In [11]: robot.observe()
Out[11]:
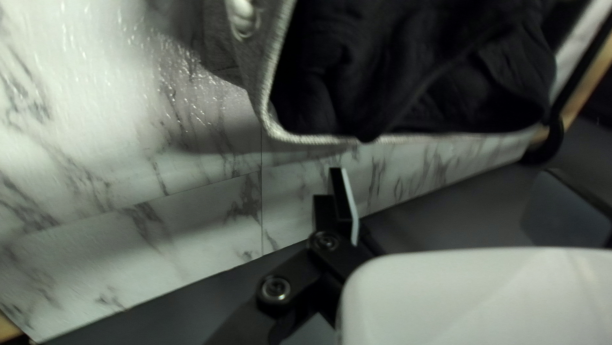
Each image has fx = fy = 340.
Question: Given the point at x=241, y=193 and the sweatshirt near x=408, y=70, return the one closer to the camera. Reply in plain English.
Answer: Of the point at x=241, y=193 and the sweatshirt near x=408, y=70, the lower depth value goes to the sweatshirt near x=408, y=70.

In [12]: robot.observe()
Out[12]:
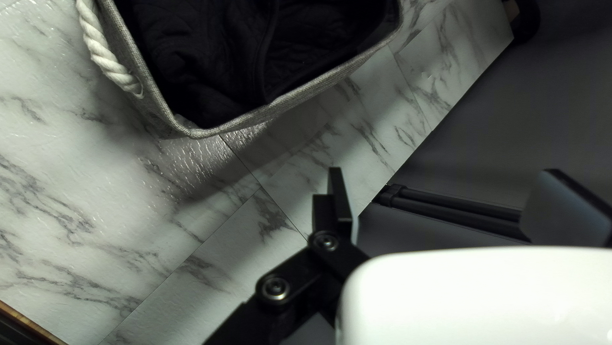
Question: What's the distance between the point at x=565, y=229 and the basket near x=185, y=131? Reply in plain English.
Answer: The segment joining the point at x=565, y=229 and the basket near x=185, y=131 has a length of 25.6 cm.

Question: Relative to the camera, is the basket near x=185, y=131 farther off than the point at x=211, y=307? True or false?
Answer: false

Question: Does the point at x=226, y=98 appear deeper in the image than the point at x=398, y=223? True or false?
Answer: false

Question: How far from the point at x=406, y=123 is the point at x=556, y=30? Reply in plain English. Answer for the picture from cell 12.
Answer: The direct distance between the point at x=556, y=30 and the point at x=406, y=123 works out to 35.6 cm.

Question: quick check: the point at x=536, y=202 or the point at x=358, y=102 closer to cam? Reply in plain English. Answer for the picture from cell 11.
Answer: Comparing the point at x=536, y=202 and the point at x=358, y=102, the smaller distance from the camera belongs to the point at x=536, y=202.

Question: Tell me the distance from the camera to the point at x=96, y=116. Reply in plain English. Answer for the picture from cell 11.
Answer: The range from the camera to the point at x=96, y=116 is 26.8 cm.

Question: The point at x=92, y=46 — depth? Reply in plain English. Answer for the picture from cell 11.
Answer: The point at x=92, y=46 is at a depth of 23.9 cm.

